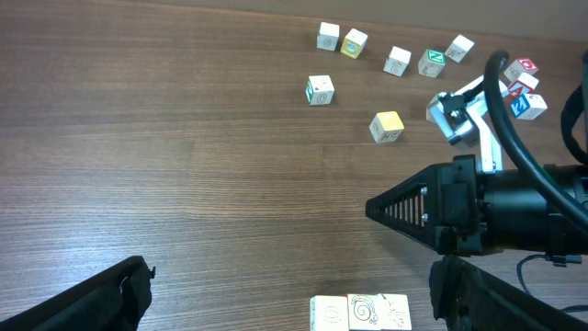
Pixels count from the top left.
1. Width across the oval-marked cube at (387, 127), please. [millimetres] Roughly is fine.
roughly 40 millimeters
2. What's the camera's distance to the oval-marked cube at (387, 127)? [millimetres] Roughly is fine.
Somewhere near 390 millimeters.
